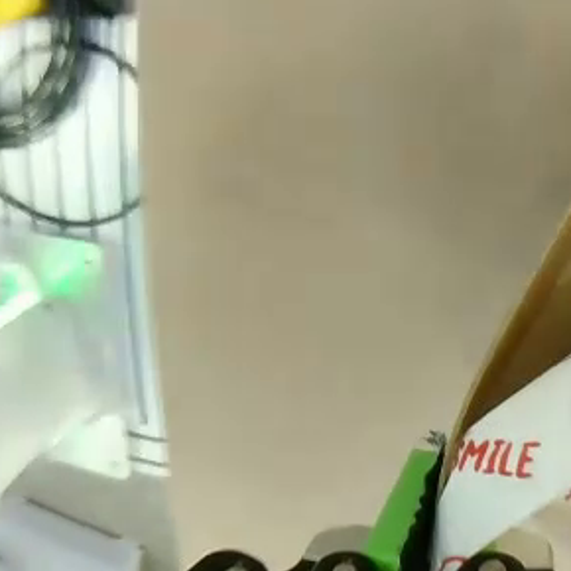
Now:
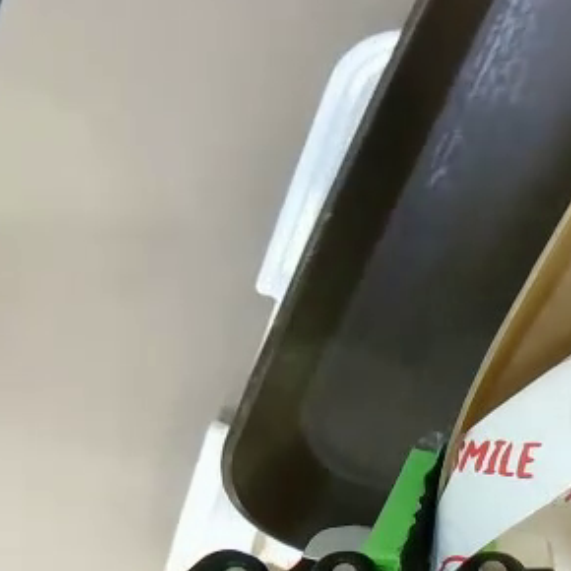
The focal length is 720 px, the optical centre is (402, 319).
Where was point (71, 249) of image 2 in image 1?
[356, 306]
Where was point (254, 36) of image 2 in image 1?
out of view
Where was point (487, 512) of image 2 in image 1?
moved
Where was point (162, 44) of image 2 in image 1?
out of view
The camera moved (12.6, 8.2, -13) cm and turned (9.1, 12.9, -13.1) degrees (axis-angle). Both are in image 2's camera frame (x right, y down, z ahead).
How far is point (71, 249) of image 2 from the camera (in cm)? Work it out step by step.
Same point in image 1: (356, 306)
Lens distortion: too large to triangulate
Depth by eye: about 45.9 cm
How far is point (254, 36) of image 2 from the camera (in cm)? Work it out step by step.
Same point in image 1: out of view, so can't triangulate
Depth by eye: about 41.3 cm
